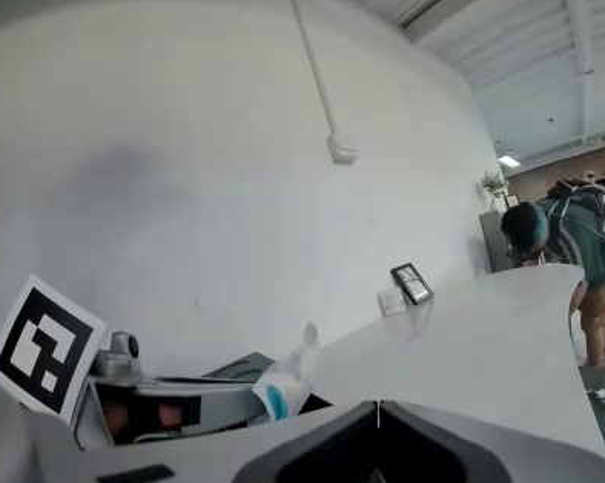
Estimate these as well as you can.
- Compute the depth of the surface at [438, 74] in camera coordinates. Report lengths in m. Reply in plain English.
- The camera is 1.431 meters from the surface at [438, 74].
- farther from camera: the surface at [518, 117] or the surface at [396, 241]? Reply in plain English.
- The more distant is the surface at [518, 117].
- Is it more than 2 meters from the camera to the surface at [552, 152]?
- yes
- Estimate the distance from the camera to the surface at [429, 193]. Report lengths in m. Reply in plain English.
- Around 0.965 meters.
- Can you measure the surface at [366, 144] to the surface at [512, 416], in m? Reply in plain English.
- Straight line: 0.903 meters.
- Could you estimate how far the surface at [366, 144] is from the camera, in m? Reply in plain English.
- Looks like 0.844 meters.
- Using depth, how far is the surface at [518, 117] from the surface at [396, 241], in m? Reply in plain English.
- Somewhere around 3.907 meters.
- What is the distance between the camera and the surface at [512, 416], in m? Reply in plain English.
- That's 0.130 meters.
